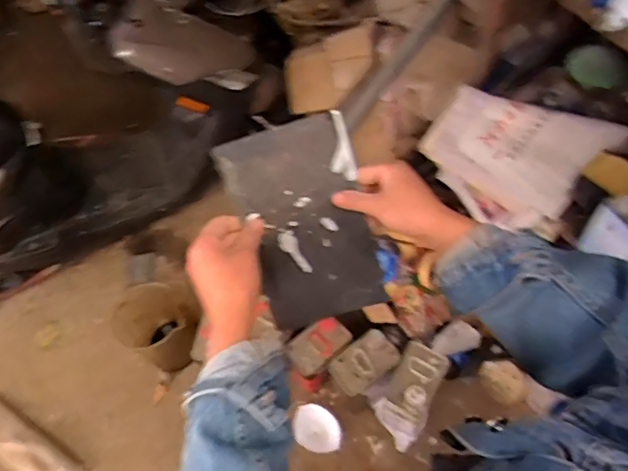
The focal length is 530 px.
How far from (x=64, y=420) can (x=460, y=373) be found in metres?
1.143

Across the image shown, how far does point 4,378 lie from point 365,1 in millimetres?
1806

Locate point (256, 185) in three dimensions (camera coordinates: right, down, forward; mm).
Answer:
(-63, -55, 574)

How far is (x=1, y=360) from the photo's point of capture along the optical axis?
166.4cm

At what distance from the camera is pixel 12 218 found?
55.65 inches

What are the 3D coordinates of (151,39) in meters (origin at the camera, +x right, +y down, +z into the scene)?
(-0.392, -0.475, 1.255)

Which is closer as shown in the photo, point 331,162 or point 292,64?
point 331,162

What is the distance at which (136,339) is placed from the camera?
1533 millimetres

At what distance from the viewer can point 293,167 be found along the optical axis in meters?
0.570

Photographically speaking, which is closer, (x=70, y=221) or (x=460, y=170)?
(x=460, y=170)

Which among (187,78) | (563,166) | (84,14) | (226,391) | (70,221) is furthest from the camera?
(70,221)

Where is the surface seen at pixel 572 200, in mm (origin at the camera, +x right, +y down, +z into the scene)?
(589, -80, 1207)

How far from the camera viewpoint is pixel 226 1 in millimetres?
2045

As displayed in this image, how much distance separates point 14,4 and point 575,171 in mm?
2375

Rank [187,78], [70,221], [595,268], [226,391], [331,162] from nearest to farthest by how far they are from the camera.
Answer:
1. [226,391]
2. [595,268]
3. [331,162]
4. [187,78]
5. [70,221]

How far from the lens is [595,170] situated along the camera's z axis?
46.38 inches

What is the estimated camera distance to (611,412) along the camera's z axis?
0.311 m

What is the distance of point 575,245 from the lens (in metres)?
1.189

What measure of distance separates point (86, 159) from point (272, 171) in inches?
50.70

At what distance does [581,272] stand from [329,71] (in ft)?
4.011

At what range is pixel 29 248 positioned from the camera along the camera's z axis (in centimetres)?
148.7

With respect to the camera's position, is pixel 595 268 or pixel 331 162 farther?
pixel 331 162

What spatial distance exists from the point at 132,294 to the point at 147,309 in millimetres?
62
